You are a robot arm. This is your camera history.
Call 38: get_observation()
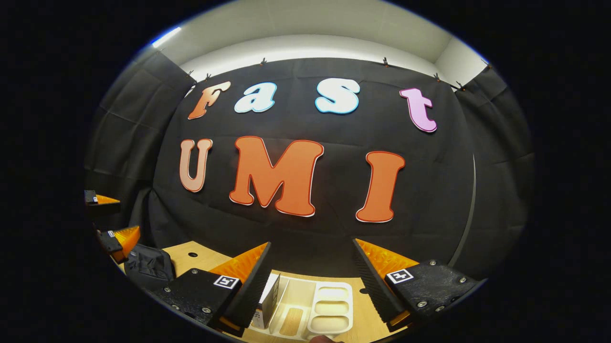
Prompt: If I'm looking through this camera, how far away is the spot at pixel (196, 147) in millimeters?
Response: 642 millimetres.

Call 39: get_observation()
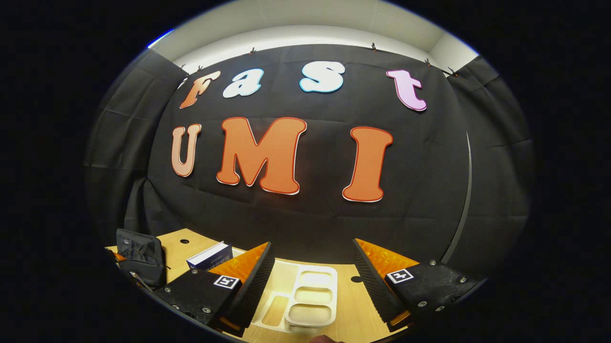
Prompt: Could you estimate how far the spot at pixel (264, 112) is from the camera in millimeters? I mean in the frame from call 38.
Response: 607 millimetres.

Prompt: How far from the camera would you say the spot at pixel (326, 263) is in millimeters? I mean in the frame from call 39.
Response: 601 millimetres.

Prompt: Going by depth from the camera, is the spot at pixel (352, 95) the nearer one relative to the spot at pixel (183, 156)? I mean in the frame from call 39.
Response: Yes.

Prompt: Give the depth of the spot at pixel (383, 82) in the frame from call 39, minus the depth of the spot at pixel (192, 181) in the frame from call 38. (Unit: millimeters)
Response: -151 millimetres.

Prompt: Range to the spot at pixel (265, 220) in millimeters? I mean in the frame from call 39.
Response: 584 millimetres.

